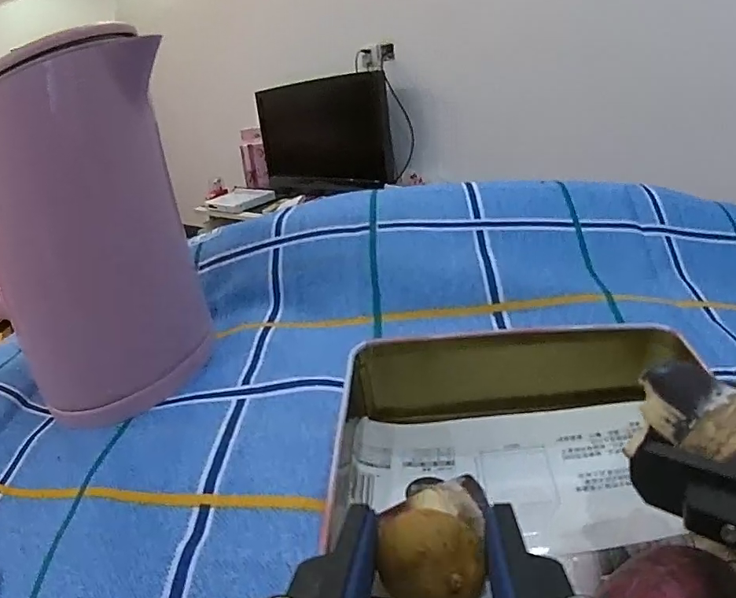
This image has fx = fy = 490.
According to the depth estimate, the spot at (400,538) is 4 in from the camera.
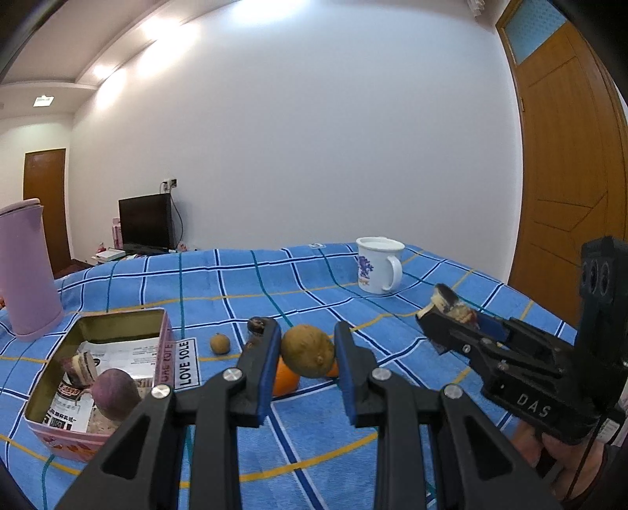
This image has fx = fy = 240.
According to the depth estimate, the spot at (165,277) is 16 in from the camera.
